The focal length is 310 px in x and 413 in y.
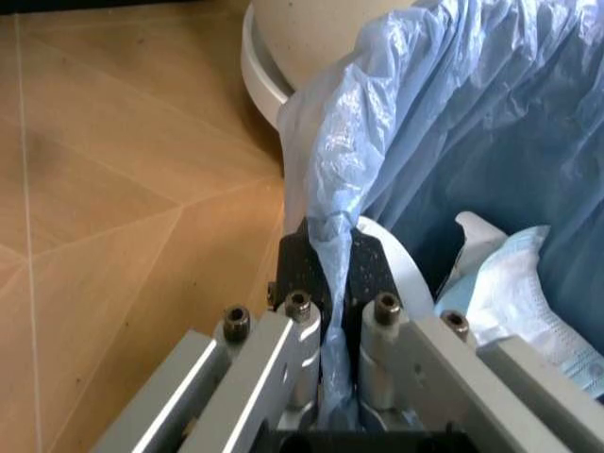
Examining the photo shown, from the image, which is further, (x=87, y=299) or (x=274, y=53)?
(x=274, y=53)

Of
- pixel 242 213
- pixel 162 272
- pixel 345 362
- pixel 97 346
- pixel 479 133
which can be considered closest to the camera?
pixel 345 362

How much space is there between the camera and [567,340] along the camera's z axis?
0.193 m

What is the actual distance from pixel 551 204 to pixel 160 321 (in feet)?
1.367

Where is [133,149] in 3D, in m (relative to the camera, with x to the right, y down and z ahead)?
(-0.281, -0.099, 0.511)

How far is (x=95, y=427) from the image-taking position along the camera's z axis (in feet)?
1.113

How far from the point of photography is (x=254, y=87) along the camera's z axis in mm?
511

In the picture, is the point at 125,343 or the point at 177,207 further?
the point at 177,207

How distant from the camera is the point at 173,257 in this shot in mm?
443

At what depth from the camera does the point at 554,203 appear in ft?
0.622

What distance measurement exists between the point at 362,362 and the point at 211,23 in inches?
29.83

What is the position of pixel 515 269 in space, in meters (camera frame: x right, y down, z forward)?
(0.145, 0.021, 0.203)

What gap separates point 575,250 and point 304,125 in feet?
0.586

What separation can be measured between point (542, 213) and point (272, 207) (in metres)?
0.380

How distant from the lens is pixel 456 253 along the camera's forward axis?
0.756 ft

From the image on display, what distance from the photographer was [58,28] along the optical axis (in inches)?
23.53

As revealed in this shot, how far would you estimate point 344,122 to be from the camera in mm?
106

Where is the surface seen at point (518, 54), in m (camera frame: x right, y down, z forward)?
(0.105, -0.063, 0.146)

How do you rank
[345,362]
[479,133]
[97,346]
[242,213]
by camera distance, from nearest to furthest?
[345,362], [479,133], [97,346], [242,213]

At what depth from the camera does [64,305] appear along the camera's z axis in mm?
386

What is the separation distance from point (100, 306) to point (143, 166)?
186 millimetres

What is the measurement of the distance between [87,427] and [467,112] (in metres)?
0.431

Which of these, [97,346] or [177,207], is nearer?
[97,346]
